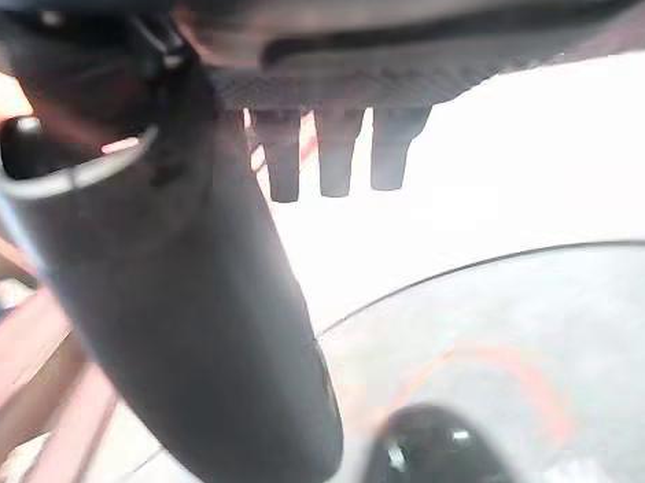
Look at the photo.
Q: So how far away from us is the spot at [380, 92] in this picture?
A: approx. 6.6 cm
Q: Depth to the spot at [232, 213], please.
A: approx. 6.2 cm
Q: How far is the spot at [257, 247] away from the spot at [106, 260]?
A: approx. 2.3 cm
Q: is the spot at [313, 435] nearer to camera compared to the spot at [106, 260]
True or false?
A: false
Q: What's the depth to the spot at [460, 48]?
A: approx. 5.4 cm
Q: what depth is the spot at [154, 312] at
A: approx. 6.2 cm
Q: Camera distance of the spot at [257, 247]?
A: approx. 6.8 cm
